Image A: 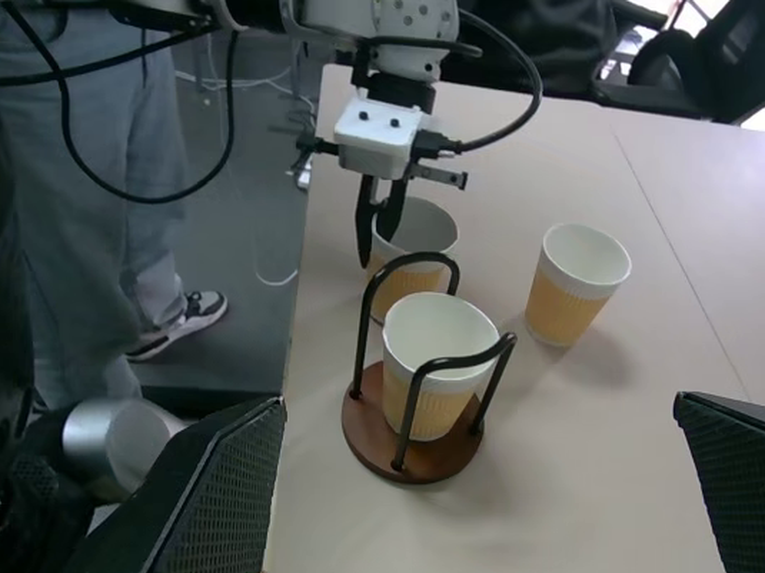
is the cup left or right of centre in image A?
right
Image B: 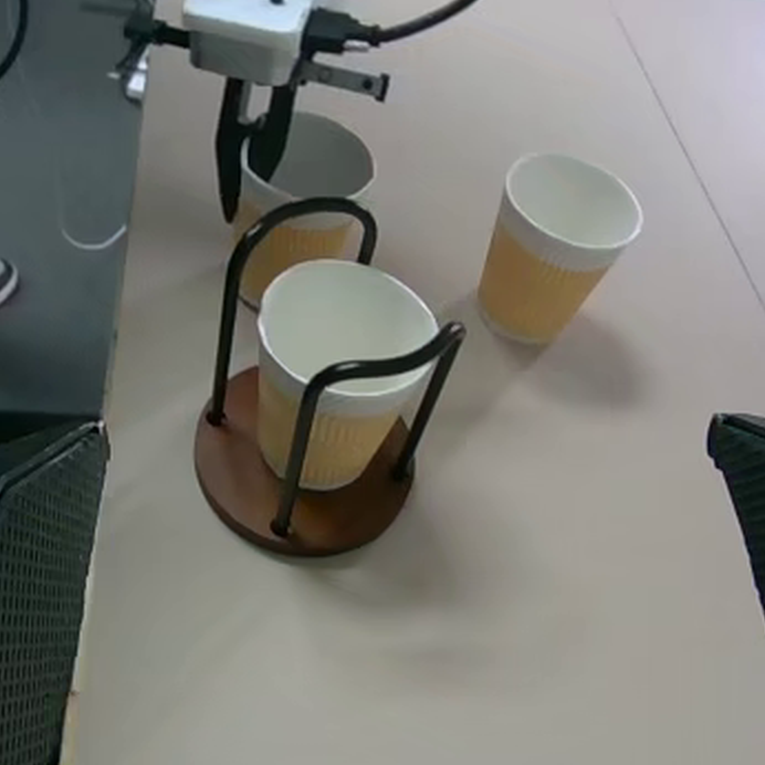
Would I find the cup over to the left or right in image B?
right
